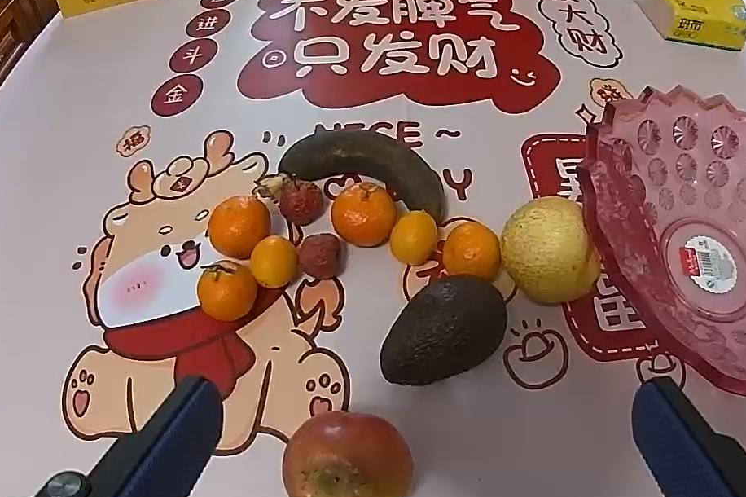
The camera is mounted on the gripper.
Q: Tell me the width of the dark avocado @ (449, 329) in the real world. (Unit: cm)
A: ~5.3 centimetres
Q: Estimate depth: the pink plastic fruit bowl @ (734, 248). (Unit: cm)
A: ~37.0 centimetres
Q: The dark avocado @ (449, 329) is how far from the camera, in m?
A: ~0.279 metres
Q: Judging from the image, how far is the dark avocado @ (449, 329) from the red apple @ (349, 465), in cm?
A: ~9.5 centimetres
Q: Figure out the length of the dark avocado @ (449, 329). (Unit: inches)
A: ~3.2 inches
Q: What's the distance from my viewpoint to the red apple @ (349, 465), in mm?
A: ~225 millimetres
